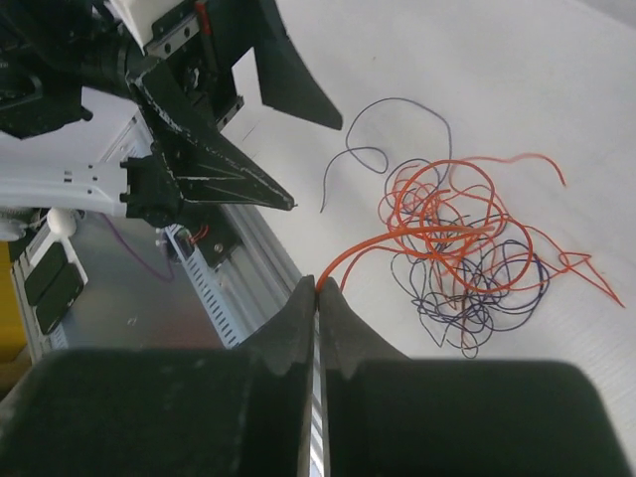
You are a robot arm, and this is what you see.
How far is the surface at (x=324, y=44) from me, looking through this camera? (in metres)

0.586

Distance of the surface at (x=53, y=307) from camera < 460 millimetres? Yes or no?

No

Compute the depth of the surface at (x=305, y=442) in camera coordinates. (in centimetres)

6.4

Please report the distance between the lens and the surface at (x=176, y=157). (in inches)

9.9

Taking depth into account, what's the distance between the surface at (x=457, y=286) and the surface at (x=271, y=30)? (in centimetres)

32.5

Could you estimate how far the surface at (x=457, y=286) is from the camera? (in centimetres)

44.2

